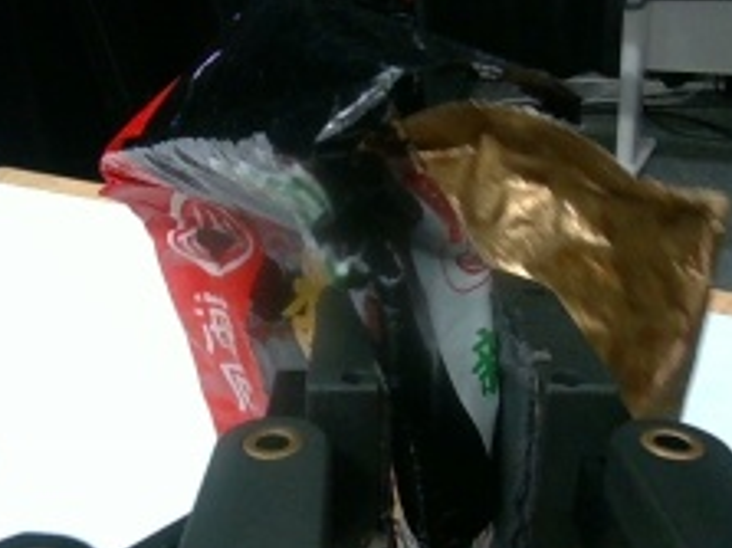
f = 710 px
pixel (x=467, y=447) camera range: 92mm
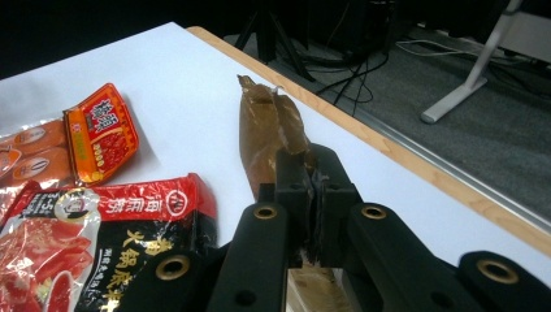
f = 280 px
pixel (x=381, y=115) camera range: 1343mm
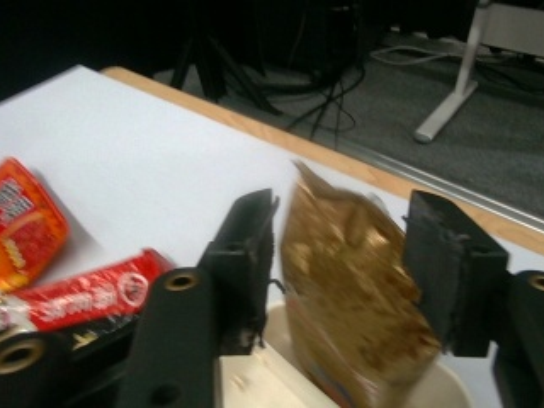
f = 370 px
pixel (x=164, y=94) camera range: 608mm
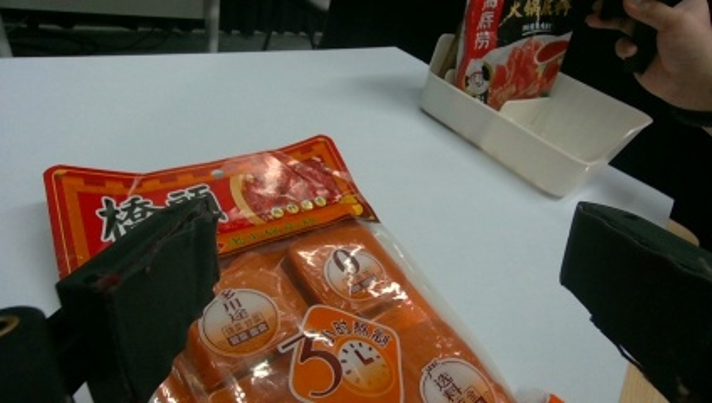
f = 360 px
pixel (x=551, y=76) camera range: 451mm
